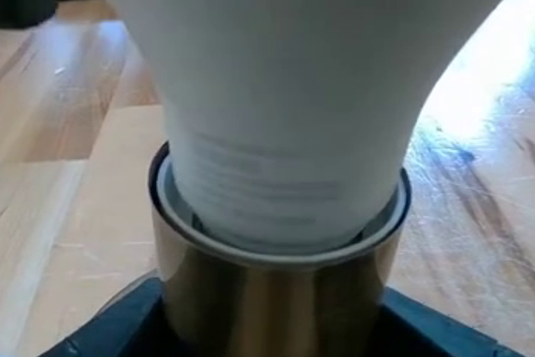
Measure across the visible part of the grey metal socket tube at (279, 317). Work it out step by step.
True size ≈ 3.7 cm
Edge pixels: (165, 317), (374, 318)
Size in pixels = √((374 − 165)² + (318 − 317)²) = 209 px
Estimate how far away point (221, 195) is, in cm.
6.8
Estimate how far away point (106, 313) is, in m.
0.084
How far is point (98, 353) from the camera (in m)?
0.070
